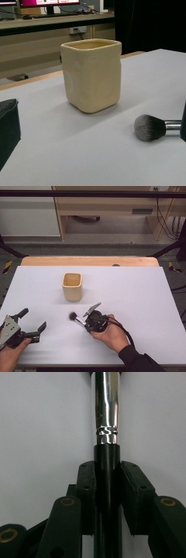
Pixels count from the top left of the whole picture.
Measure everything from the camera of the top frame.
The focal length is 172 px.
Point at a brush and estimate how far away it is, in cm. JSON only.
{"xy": [150, 127], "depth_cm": 21.9}
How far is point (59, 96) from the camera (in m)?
0.362
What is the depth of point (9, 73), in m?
1.415
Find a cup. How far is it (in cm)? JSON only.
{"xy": [92, 74], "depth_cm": 25.6}
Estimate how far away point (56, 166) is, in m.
0.198
